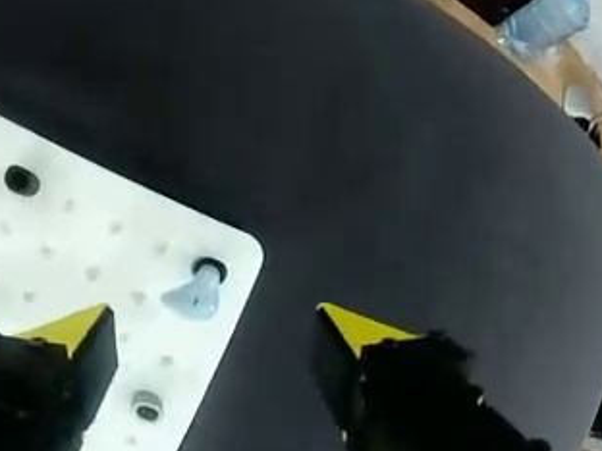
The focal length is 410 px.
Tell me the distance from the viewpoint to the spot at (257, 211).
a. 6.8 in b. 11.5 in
a
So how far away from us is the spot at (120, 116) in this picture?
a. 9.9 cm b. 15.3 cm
b
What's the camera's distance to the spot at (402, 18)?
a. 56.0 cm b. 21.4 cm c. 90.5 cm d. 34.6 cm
b
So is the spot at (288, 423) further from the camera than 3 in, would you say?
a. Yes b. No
a
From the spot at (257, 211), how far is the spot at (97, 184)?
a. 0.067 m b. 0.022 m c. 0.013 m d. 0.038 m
a
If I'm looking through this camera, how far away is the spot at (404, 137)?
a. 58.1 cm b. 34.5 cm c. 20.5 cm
c
